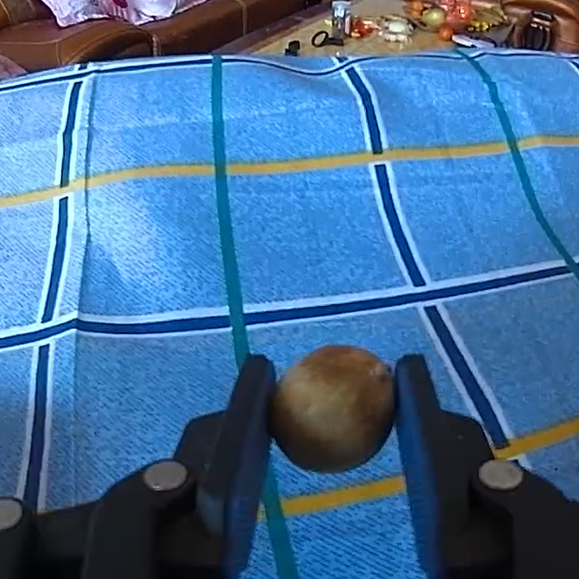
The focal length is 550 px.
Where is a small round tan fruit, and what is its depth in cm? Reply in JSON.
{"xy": [331, 411], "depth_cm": 10.4}
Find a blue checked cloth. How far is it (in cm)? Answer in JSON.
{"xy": [13, 282], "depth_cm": 21.2}
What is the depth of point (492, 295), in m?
0.23
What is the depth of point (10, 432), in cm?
16.1
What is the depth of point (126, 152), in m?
0.25
